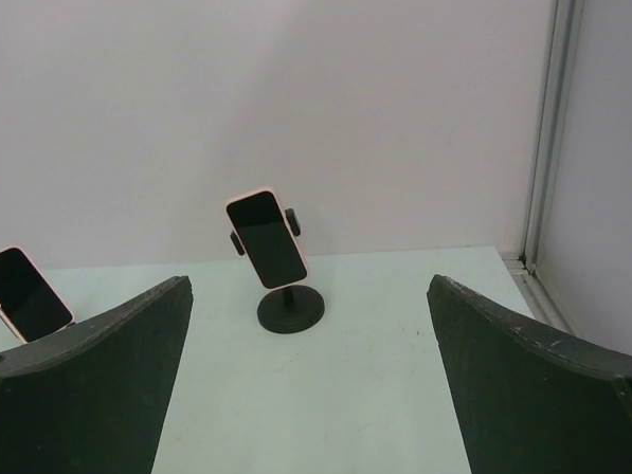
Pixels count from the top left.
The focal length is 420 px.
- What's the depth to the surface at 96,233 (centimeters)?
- 86 cm from the camera.
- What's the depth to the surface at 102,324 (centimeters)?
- 10 cm from the camera.
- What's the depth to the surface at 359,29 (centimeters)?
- 64 cm from the camera.
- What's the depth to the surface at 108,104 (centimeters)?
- 73 cm from the camera.
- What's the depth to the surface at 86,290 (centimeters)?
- 82 cm from the camera.
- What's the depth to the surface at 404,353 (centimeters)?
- 57 cm from the camera.
